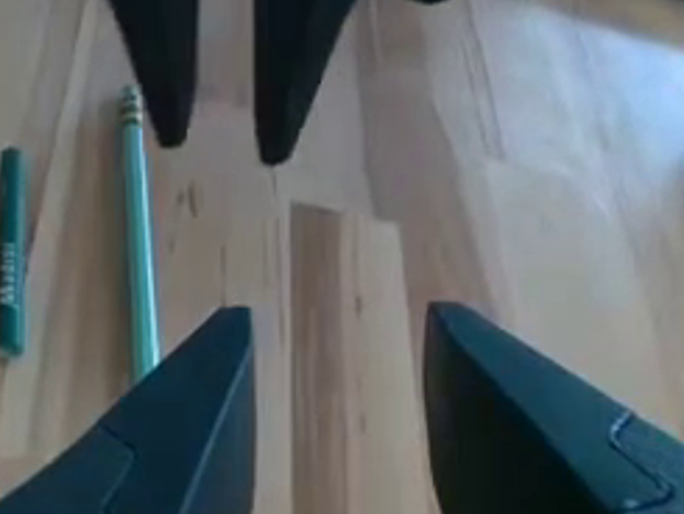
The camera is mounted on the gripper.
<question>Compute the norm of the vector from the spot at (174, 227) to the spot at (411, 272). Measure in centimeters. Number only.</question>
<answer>9</answer>
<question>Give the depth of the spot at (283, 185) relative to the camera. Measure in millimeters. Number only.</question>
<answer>339</answer>
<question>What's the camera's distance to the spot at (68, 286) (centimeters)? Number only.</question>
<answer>28</answer>
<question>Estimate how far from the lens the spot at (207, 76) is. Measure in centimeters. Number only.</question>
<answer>36</answer>
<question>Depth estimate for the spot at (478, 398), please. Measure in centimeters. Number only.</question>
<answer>8</answer>
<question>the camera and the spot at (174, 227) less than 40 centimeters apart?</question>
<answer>Yes</answer>
